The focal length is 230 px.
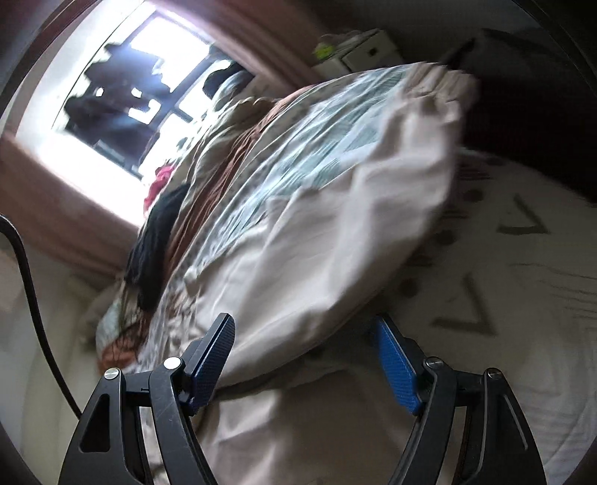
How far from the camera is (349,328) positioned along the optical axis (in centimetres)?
16.6

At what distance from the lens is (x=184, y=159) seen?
49.19 inches

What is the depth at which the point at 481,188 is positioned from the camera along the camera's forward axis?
5.09 inches

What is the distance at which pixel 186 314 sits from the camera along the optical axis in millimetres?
449

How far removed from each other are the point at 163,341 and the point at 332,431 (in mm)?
530

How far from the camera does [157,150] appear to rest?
1783 mm

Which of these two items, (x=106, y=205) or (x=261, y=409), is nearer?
(x=261, y=409)

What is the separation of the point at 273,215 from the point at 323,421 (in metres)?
0.287

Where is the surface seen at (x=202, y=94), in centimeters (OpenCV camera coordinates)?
(-96.7, -159.8, 168.4)

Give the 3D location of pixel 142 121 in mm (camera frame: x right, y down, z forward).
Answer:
(-1274, -1093, 1280)

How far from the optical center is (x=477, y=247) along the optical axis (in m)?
0.118

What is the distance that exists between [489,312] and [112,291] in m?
1.780

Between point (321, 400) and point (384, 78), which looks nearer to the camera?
point (321, 400)

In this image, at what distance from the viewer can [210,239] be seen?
55.6 centimetres

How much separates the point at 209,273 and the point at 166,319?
217 millimetres

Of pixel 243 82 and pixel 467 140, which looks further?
pixel 243 82

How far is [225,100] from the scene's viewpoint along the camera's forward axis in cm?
117.3

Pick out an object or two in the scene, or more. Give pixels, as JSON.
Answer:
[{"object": "white box", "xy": [366, 49]}, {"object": "beige garment", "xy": [336, 243]}]
